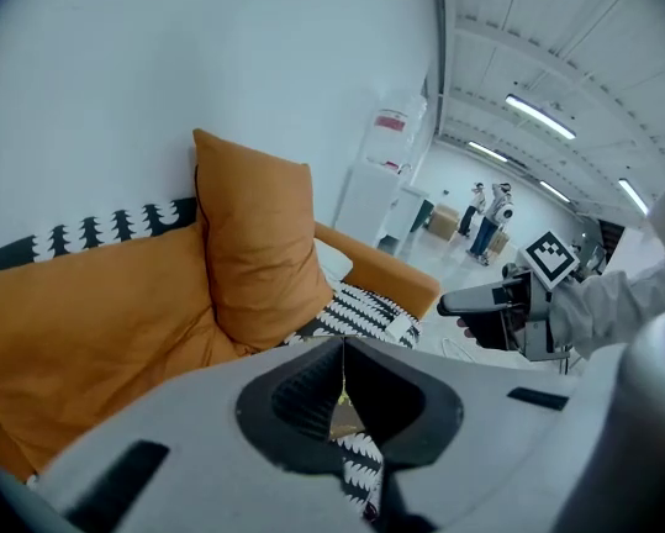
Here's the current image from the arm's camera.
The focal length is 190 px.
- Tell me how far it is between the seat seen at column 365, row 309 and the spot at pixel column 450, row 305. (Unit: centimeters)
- Approximately 46.0 centimeters.
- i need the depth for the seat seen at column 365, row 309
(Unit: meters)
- Approximately 0.656 meters.
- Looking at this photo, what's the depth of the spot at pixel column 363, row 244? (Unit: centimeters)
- Approximately 73.9 centimeters.
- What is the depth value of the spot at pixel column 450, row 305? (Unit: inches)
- Approximately 8.2 inches.
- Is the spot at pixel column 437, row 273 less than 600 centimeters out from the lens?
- Yes.
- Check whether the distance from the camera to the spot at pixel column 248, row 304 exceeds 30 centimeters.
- Yes.
